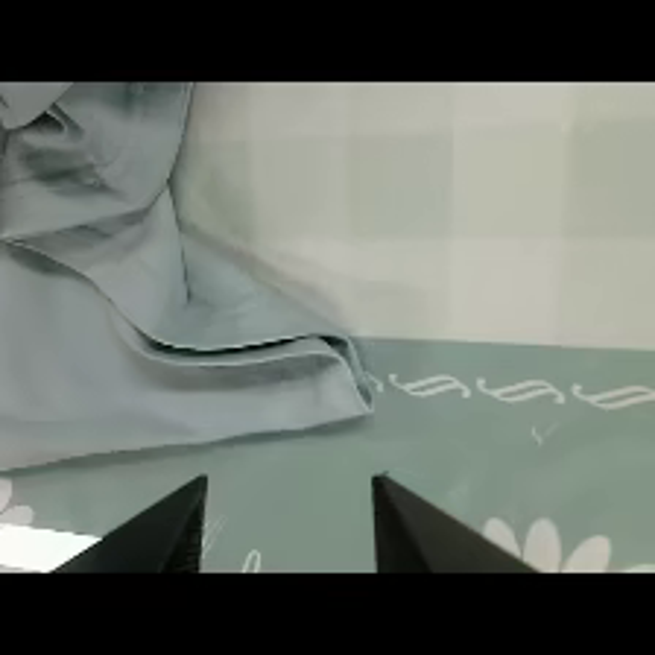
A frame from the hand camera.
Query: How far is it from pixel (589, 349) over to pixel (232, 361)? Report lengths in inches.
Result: About 5.8 inches
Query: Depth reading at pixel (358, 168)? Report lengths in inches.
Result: About 10.2 inches
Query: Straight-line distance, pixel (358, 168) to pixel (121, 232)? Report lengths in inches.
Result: About 4.4 inches
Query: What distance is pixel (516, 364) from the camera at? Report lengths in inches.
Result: About 10.5 inches
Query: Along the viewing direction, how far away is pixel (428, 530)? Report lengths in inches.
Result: About 6.0 inches
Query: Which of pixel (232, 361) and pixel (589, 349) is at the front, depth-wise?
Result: Pixel (589, 349)
